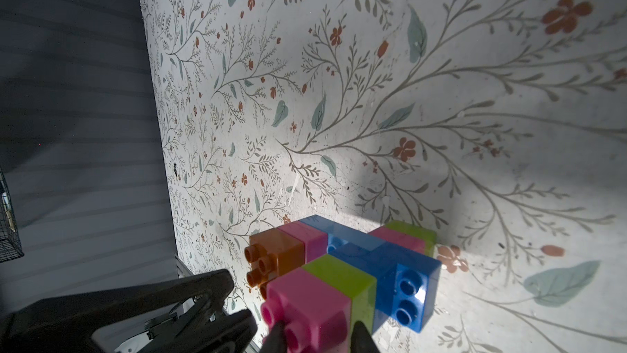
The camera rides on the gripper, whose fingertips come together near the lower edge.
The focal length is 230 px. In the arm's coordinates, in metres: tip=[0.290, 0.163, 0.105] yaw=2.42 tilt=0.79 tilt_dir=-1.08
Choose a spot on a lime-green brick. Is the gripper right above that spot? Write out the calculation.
Lime-green brick: at (342, 276)
Going straight down, the gripper lands at: (324, 333)
Gap right in the picture ≈ -0.004 m
Gap up in the picture ≈ 0.017 m
Picture right, in the arm's axes = (cos(yaw), sin(yaw)) = (cos(2.42), sin(2.42)) = (-0.751, 0.661)
Picture up, in the arm's axes = (-sin(yaw), cos(yaw)) = (-0.661, -0.751)
Move = gap right * picture right + gap up * picture up = -0.004 * (-0.751, 0.661) + 0.017 * (-0.661, -0.751) = (-0.008, -0.015) m
Goal = tip + move = (0.290, 0.163) + (-0.008, -0.015) = (0.282, 0.148) m
Length of the move = sqrt((-0.008)^2 + (-0.015)^2) = 0.017 m
Lined up (within 0.02 m)? 0.017 < 0.02, so yes
